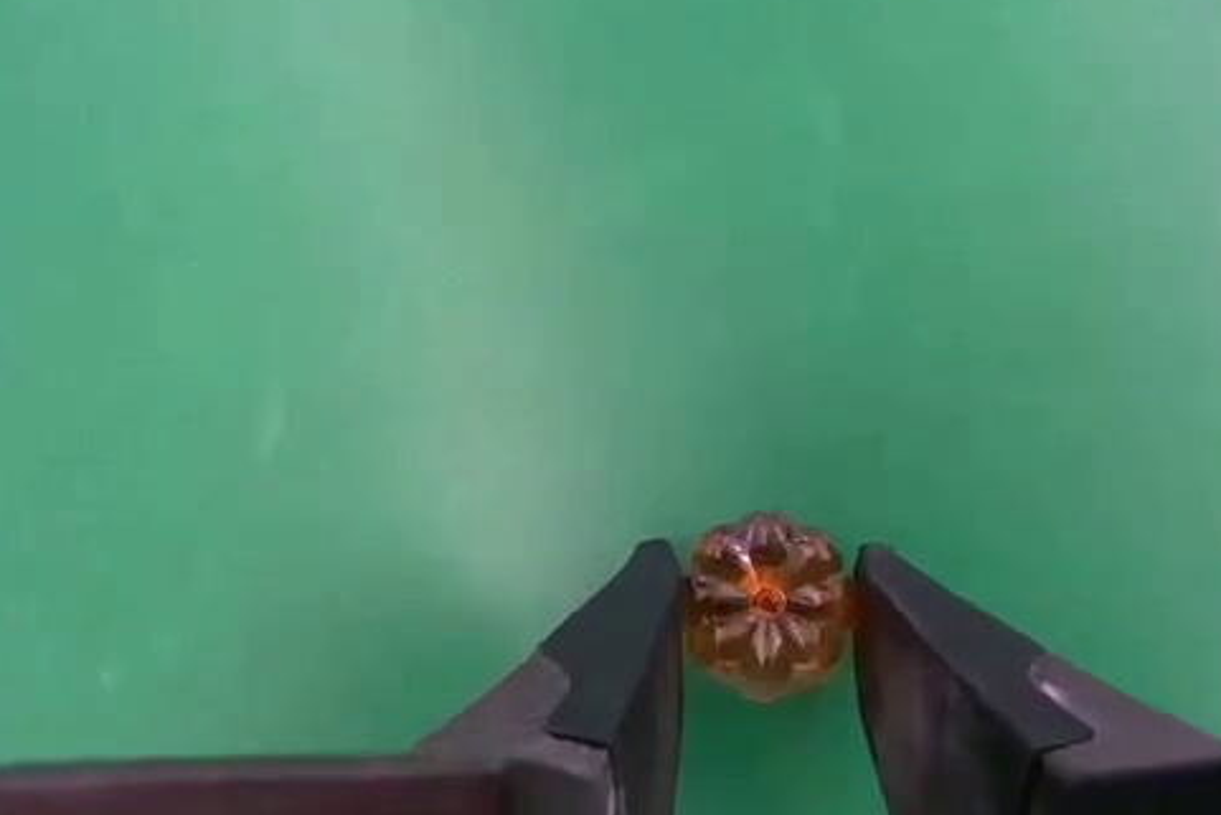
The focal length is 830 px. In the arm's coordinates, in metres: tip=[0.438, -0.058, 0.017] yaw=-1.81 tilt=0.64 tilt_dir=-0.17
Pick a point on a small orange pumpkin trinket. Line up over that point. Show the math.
Small orange pumpkin trinket: at (767, 605)
Going straight down, the gripper lands at: (769, 589)
Gap right in the picture ≈ 0.000 m
Gap up in the picture ≈ -0.003 m
Picture right, in the arm's axes = (cos(yaw), sin(yaw)) = (cos(-1.81), sin(-1.81)) = (-0.237, -0.972)
Picture up, in the arm's axes = (-sin(yaw), cos(yaw)) = (0.972, -0.237)
Move = gap right × picture right + gap up × picture up = 0.000 × (-0.237, -0.972) + (-0.003) × (0.972, -0.237) = (-0.003, 0.001) m
Goal = tip + move = (0.438, -0.058) + (-0.003, 0.001) = (0.435, -0.057) m
Length of the move = √((-0.003)² + 0.001²) = 0.003 m
Lined up before the move (within 0.02 m)? 0.003 < 0.02, so yes
